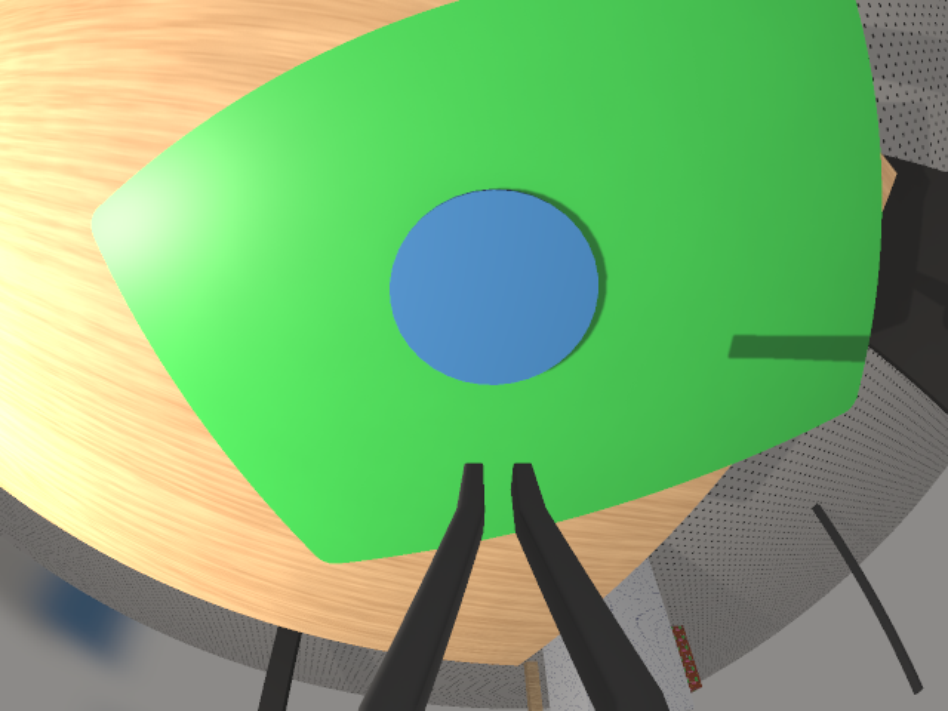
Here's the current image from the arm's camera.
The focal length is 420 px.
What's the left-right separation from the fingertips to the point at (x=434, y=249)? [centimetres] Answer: left 2.5 centimetres
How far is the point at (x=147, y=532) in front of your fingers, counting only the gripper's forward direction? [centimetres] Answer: 10.2 centimetres
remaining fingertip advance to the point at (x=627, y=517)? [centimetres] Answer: 10.7 centimetres
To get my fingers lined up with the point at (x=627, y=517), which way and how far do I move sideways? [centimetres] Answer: right 11.2 centimetres
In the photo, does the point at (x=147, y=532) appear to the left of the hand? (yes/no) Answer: yes
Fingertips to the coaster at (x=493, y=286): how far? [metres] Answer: 0.098 metres
